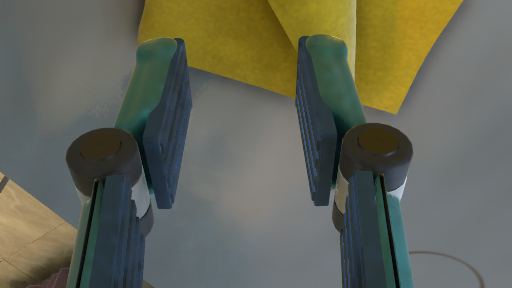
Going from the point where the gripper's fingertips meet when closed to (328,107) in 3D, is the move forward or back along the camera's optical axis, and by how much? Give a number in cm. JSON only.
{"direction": "back", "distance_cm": 2.2}

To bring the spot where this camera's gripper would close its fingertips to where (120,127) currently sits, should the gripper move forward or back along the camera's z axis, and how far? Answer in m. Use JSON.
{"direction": "back", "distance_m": 0.026}

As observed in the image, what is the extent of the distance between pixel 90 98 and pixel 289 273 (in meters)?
0.173

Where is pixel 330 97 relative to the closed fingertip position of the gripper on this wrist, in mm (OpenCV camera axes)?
(21, 1, -21)

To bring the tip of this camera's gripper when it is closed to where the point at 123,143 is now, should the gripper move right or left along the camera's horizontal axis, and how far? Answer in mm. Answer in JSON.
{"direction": "left", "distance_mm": 24}

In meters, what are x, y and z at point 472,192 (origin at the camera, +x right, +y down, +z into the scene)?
(0.113, 0.025, 0.253)

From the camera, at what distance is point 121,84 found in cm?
25.6

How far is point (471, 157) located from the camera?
0.239 m

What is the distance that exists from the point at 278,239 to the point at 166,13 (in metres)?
0.164

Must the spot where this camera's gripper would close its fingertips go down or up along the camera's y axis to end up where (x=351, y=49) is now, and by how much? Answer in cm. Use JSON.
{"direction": "up", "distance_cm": 2.5}

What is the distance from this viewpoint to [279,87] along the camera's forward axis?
22.3 centimetres

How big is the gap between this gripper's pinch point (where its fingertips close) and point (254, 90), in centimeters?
10.6

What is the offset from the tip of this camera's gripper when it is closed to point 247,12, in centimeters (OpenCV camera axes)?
(0.0, -4.3, 6.9)

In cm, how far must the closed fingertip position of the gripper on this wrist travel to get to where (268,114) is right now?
11.3

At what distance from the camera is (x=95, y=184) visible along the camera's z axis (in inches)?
3.80

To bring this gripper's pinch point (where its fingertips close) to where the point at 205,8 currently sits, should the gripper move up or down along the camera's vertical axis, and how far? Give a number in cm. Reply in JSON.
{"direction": "up", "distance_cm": 4.5}

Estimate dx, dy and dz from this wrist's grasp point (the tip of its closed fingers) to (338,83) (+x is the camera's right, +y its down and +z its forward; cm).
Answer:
(2.4, -0.3, -1.6)

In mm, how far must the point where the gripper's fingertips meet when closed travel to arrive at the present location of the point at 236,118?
119

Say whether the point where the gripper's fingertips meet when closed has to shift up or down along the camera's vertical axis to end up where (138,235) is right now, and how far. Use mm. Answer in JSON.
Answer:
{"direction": "down", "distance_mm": 32}

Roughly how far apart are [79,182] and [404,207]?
209 mm
